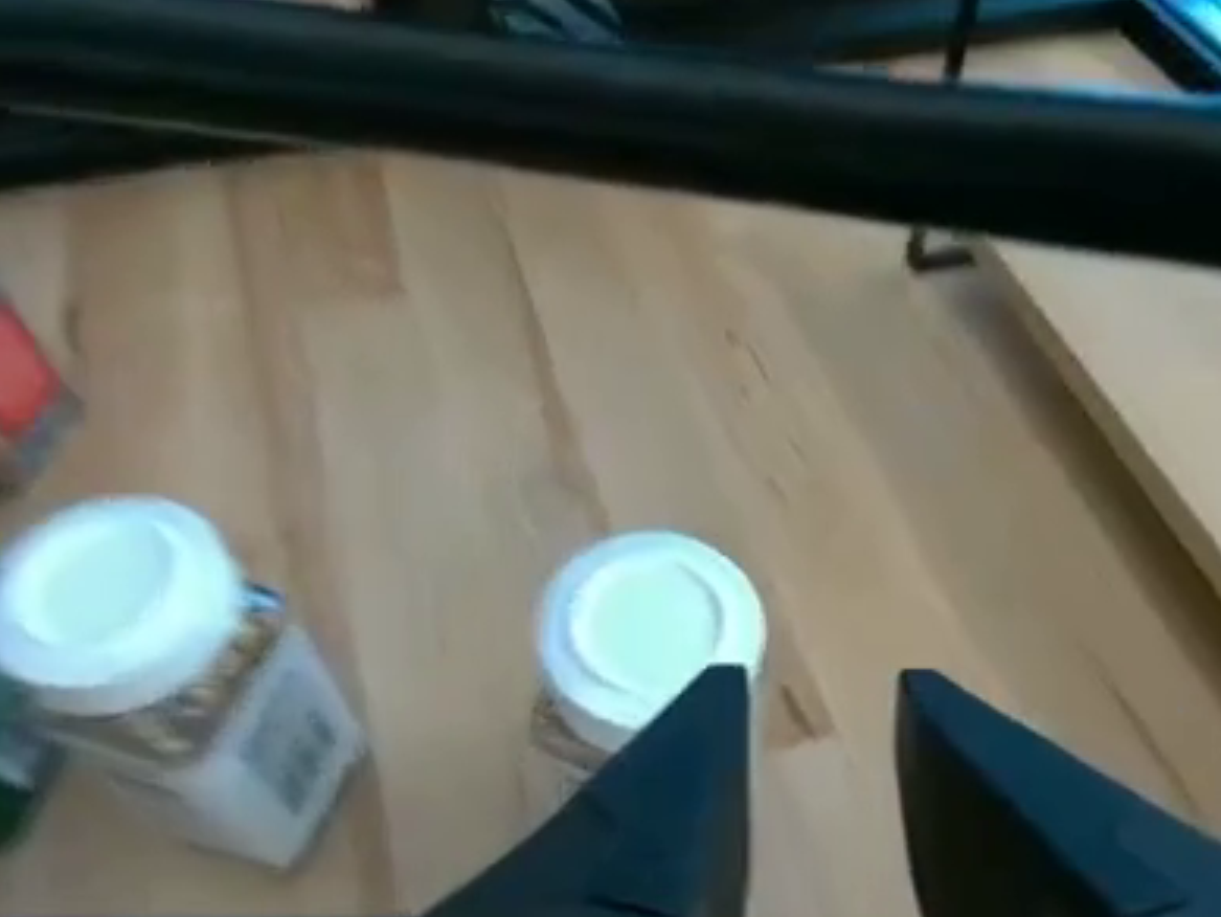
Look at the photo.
Suppose a robot must pull the white-lidded spice jar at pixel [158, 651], not push it, so it ends up further off-centre in the image. Which side of the white-lidded spice jar should the gripper hold, right or left? Left
Would tapping the white-lidded spice jar from the right move it closer to the middle of the image? No
